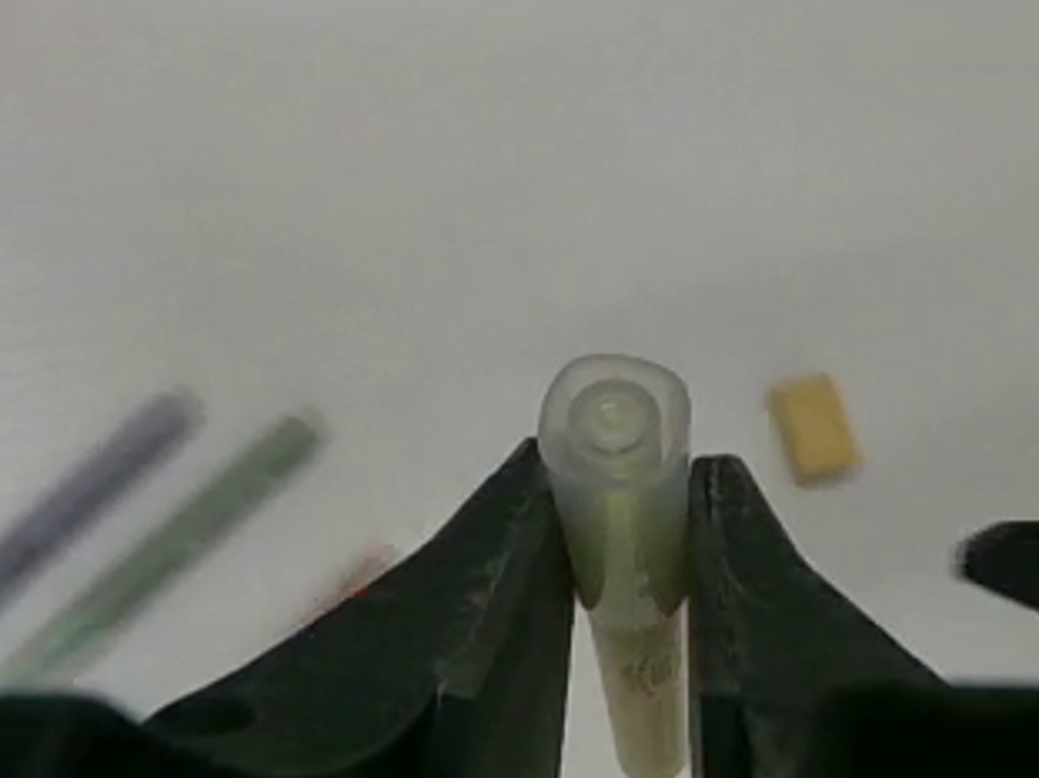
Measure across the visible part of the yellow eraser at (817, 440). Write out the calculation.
Real span ≈ 3.4 cm
Edge pixels: (798, 381), (831, 480)
Span in pixels = √((831 - 798)² + (480 - 381)²) = 104 px
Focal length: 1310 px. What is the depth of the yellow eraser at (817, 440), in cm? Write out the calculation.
Depth = focal length · real span / span in pixels = 1310 · 3.4 / 104 = 42.8 cm
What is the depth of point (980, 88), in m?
0.551
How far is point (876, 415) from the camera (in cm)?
46.4
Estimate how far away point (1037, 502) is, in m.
0.481
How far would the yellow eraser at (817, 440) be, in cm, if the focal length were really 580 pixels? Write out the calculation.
Depth = focal length · real span / span in pixels = 580 · 3.4 / 104 = 19.0 cm
